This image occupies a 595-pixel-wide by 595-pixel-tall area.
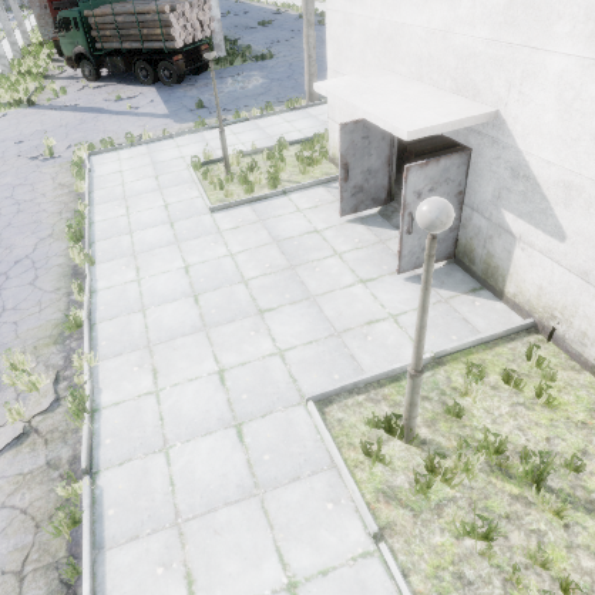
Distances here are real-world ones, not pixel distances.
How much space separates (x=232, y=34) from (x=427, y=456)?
32.7 m

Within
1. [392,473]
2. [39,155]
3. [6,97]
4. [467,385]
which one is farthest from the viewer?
[6,97]

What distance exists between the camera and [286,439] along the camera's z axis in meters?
6.37

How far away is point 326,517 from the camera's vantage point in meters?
5.63

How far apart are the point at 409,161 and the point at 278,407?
7187 mm

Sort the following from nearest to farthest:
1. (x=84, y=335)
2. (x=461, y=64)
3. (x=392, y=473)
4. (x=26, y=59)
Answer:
(x=392, y=473), (x=461, y=64), (x=84, y=335), (x=26, y=59)

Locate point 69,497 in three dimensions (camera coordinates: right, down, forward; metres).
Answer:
(-2.91, 2.50, 5.79)

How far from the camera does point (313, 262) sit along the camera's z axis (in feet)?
30.4

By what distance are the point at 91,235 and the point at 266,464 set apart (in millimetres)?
7364

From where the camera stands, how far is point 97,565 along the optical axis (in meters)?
5.25

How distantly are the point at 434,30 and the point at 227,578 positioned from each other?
323 inches

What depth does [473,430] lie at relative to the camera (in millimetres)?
6419

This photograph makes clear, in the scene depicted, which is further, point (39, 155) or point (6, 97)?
point (6, 97)

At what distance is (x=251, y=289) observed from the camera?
28.6 feet

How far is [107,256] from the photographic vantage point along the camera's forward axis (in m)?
9.81

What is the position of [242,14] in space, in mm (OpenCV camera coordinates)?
(-4878, -25408, 37711)

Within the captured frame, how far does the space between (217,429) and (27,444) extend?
2.72 metres

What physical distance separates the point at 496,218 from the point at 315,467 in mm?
4733

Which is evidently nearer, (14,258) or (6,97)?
(14,258)

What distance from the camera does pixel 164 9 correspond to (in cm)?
1794

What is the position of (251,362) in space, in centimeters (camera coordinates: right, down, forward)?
(-77, 98, 737)

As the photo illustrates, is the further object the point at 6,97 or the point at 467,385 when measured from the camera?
the point at 6,97

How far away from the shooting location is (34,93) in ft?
70.3
